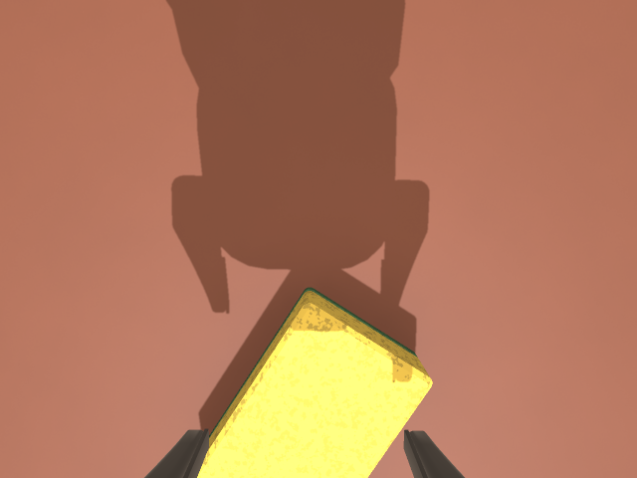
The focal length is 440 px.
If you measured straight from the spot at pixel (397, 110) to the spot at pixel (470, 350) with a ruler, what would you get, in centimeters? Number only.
11.0
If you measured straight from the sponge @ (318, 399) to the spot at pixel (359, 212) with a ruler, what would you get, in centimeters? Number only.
7.8
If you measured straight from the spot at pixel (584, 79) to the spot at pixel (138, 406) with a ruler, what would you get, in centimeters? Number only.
24.0
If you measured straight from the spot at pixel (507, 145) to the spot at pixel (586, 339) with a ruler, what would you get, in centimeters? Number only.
9.4
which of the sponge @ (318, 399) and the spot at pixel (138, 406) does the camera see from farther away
spot at pixel (138, 406)
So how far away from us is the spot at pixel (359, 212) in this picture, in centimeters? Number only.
19.1
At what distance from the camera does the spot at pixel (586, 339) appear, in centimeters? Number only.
19.9
